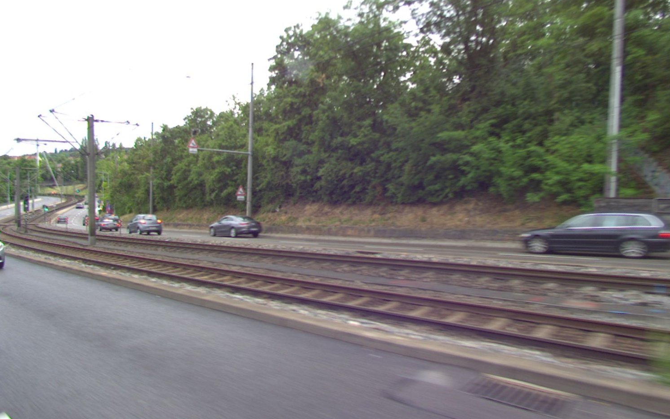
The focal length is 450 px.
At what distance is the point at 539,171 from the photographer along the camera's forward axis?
64.0 ft

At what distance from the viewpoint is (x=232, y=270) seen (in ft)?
38.0

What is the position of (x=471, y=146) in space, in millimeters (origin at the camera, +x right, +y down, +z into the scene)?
(6343, -2855, 20937)

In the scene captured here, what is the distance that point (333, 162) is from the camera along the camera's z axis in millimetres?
27113

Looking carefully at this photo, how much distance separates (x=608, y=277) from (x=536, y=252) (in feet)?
20.6

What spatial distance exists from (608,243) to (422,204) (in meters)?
10.6

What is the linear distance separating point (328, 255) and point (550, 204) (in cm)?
1054

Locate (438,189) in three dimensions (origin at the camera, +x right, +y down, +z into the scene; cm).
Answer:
(521, -99, 2258)

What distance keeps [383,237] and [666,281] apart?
15.3m

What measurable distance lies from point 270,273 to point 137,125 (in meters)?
16.9

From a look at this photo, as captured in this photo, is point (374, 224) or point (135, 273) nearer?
point (135, 273)

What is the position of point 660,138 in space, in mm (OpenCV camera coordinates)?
(13520, -2863, 18746)

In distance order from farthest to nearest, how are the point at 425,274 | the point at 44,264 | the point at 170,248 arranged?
the point at 170,248, the point at 44,264, the point at 425,274

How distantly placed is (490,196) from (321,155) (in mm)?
11397

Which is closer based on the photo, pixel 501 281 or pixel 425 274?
pixel 501 281

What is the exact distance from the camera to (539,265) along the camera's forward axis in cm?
1094

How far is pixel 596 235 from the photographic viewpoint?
46.1ft

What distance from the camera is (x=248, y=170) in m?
36.2

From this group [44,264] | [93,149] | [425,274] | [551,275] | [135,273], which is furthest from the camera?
[93,149]

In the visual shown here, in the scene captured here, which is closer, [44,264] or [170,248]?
[44,264]

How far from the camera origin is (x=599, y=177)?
18.1m

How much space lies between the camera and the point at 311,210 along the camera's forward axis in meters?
29.8

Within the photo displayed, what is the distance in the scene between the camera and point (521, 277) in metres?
9.05
